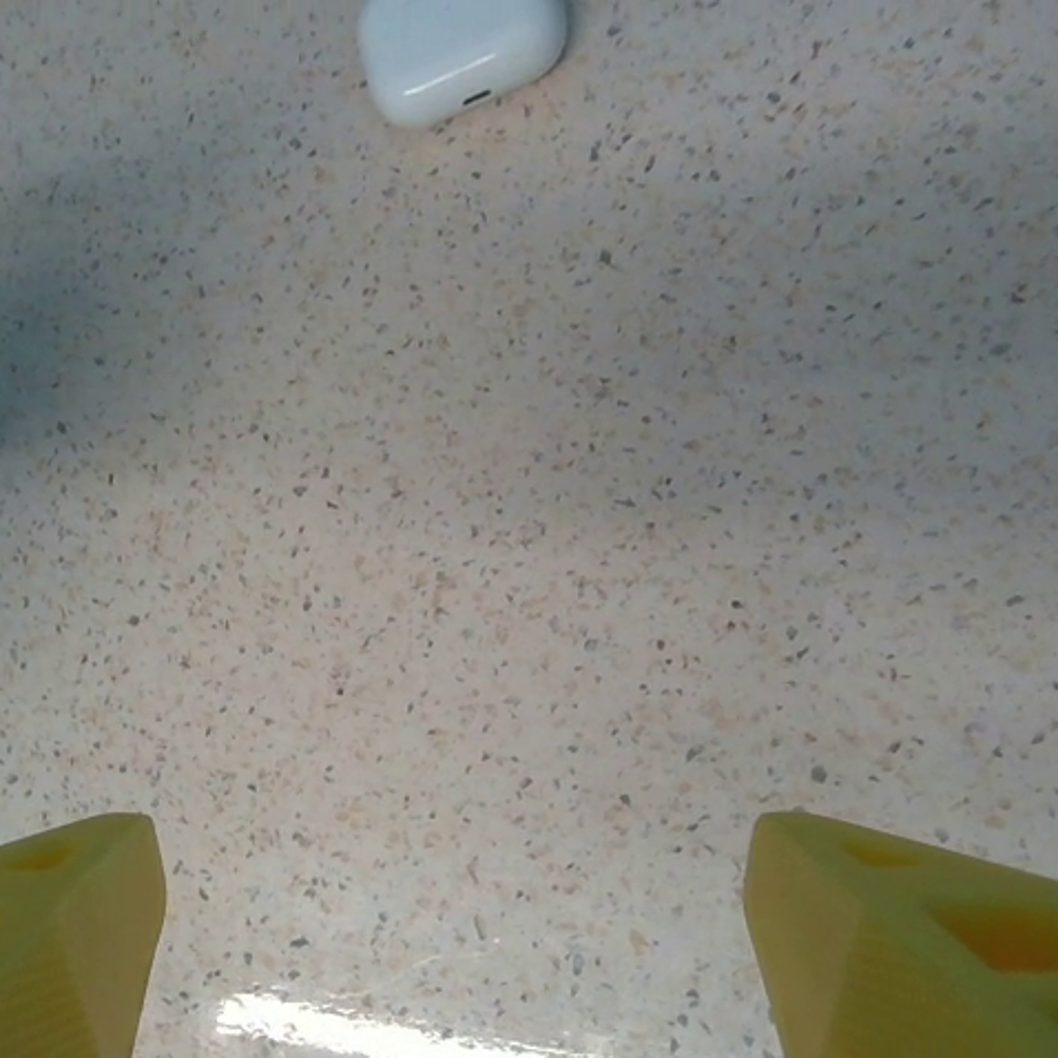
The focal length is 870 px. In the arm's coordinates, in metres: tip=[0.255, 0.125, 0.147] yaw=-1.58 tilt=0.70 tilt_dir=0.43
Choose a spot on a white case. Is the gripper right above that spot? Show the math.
White case: at (443, 56)
Where the gripper would land: (631, 752)
Error right in the picture: about -0.040 m
Error up in the picture: about 0.190 m
Picture right, in the arm's axes = (cos(yaw), sin(yaw)) = (cos(-1.58), sin(-1.58)) = (-0.009, -1.000)
Picture up, in the arm's axes = (-sin(yaw), cos(yaw)) = (1.000, -0.009)
Move = error right * picture right + error up * picture up = -0.040 * (-0.009, -1.000) + 0.190 * (1.000, -0.009) = (0.190, 0.038) m
New position = tip + move = (0.255, 0.125) + (0.190, 0.038) = (0.445, 0.163) m
Distance to move = sqrt(0.190^2 + 0.038^2) = 0.194 m
Lined up (within 0.02 m)? 0.194 >= 0.02, so no
